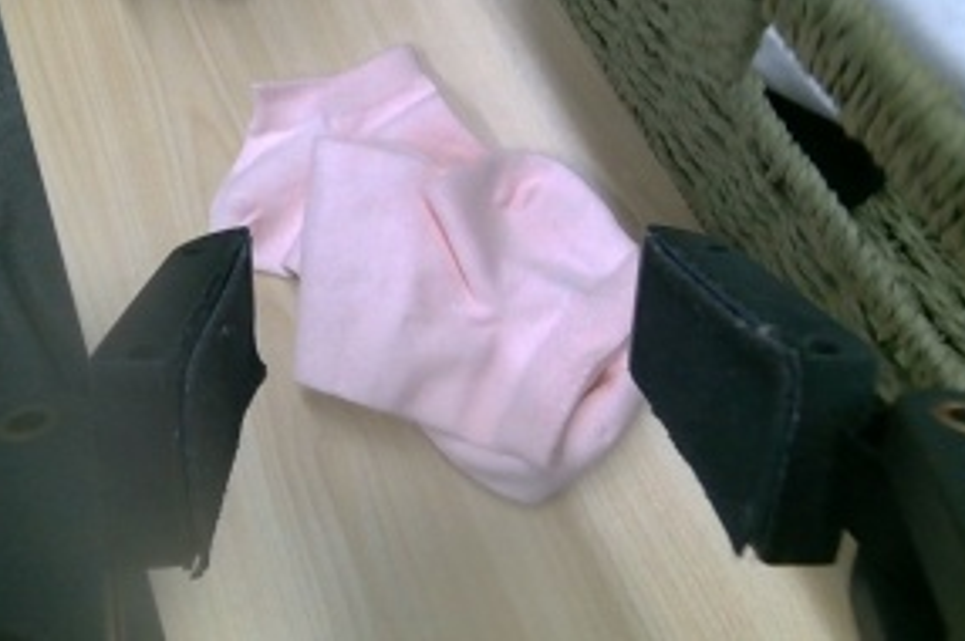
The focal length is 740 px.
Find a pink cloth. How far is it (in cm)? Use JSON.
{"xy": [463, 258], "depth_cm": 23.0}
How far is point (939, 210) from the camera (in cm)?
11.4
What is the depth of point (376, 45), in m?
0.278
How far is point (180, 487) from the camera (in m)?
0.070
